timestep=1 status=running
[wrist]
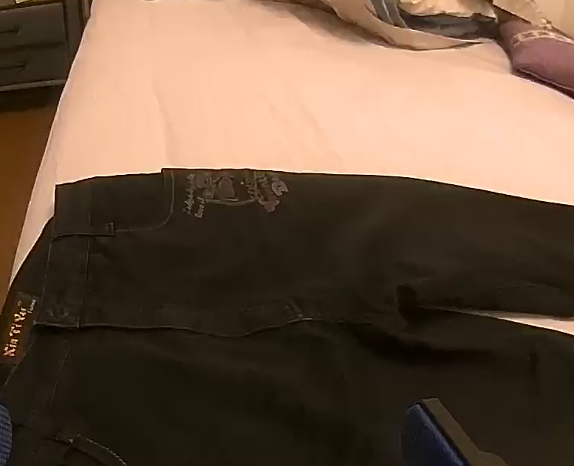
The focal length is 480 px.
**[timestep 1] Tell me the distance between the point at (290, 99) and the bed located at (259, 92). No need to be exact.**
2 inches

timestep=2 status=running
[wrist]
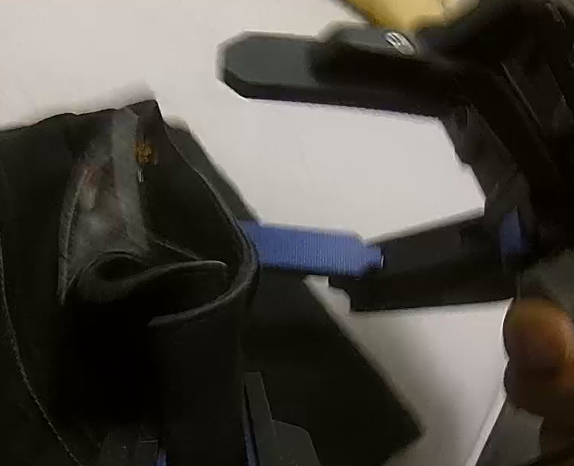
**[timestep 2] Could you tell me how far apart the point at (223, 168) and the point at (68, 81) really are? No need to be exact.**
6 inches

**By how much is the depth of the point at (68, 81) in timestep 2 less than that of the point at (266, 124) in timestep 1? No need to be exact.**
12 inches

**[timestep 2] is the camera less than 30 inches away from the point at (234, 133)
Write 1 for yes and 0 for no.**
1

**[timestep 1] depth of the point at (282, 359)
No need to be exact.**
15 inches

